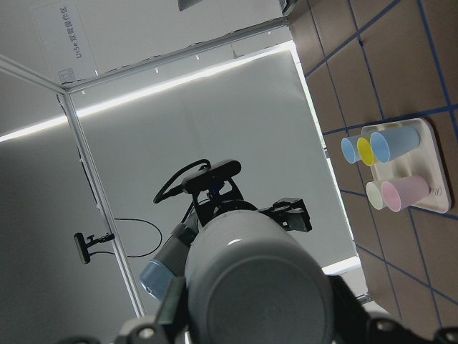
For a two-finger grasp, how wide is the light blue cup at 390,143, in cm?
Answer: Approximately 6.3 centimeters.
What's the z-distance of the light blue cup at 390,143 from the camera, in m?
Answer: Approximately 0.745 meters.
